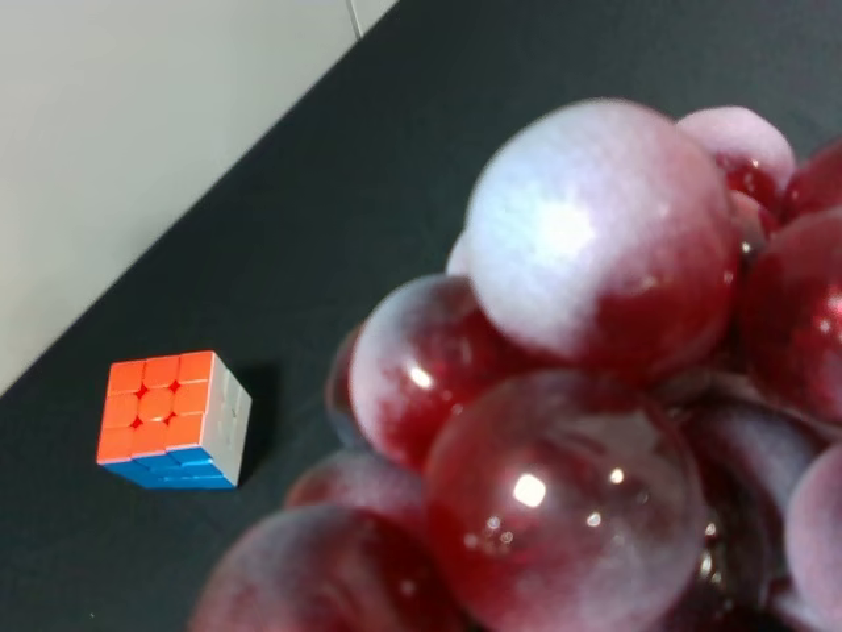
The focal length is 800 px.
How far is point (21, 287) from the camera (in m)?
0.490
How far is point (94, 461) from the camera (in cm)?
46.5
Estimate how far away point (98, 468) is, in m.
0.462
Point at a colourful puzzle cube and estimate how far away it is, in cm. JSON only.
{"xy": [176, 408], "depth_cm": 41.6}
